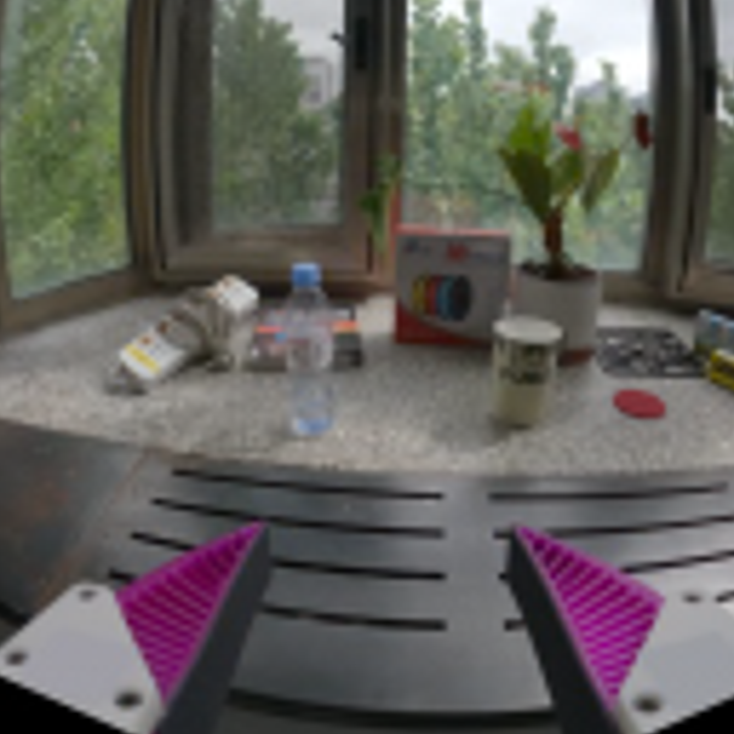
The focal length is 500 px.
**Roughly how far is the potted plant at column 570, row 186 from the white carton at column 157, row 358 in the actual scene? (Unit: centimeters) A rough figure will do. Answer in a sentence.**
The real-world distance between the potted plant at column 570, row 186 and the white carton at column 157, row 358 is approximately 77 cm.

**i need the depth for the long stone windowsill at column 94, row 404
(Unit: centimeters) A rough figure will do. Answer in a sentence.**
The distance between the lens and the long stone windowsill at column 94, row 404 is 70 cm.

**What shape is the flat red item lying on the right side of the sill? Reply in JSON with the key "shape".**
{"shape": "round"}

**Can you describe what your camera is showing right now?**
I see a speckled stone windowsill holding a bottle, a jar, a box, a potted plant and other items, with trees outside the windows and my two magenta-ribbed gripper fingers in front.

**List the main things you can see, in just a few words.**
Bottle, jar, boxes, potted plant, windows, gripper fingers.

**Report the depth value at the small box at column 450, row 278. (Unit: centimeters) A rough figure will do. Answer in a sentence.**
The distance from the camera to the small box at column 450, row 278 is 88 cm.

